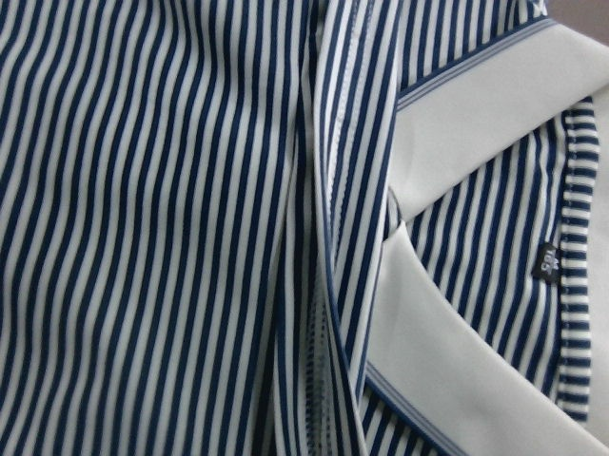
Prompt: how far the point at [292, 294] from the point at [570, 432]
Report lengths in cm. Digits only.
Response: 11.2

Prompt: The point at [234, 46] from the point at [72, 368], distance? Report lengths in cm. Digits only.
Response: 13.2

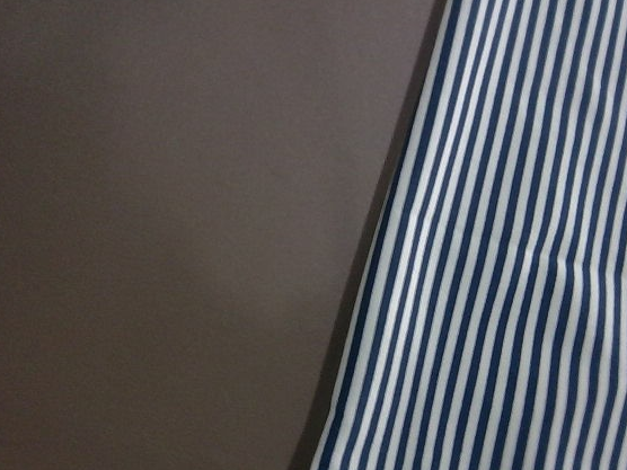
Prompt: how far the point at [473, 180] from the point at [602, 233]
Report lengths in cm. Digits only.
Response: 5.3

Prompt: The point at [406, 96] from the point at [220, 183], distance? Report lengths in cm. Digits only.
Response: 6.9

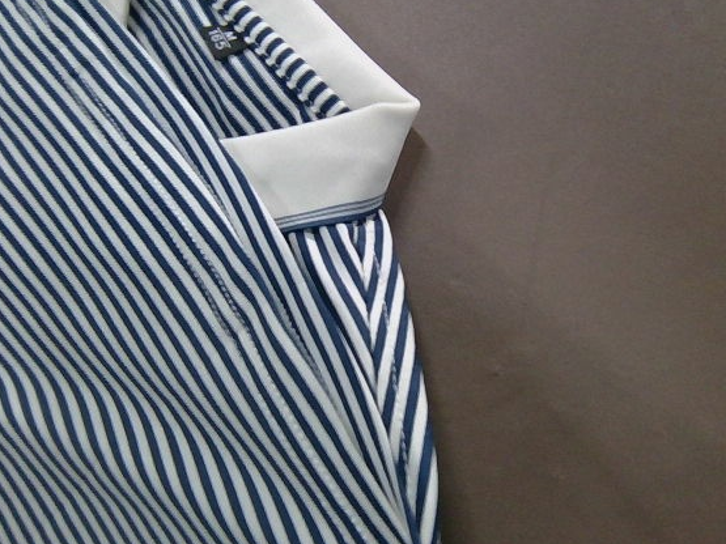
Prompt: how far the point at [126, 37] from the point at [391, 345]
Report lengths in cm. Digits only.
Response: 17.2

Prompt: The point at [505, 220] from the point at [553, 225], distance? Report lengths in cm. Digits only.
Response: 1.7

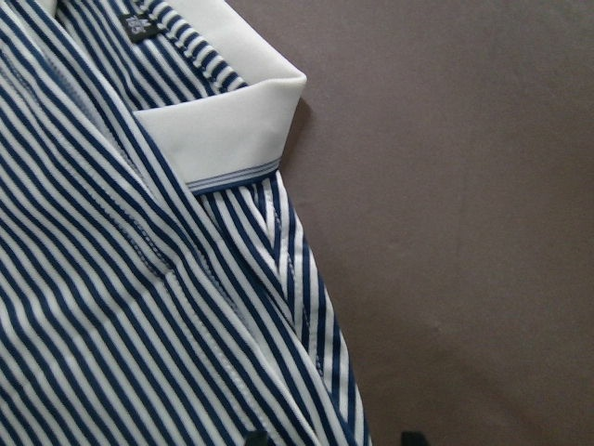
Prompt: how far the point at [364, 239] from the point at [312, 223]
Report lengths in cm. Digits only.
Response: 2.2

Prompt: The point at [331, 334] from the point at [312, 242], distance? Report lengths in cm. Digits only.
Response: 3.7

